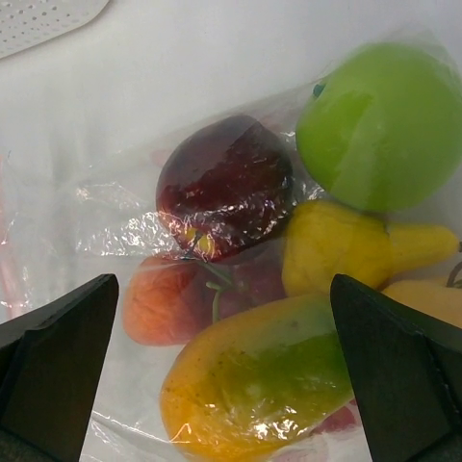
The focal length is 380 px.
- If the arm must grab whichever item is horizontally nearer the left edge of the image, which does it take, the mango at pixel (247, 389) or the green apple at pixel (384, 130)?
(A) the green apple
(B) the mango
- (B)
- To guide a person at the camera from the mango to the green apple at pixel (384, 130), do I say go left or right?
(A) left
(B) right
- (B)
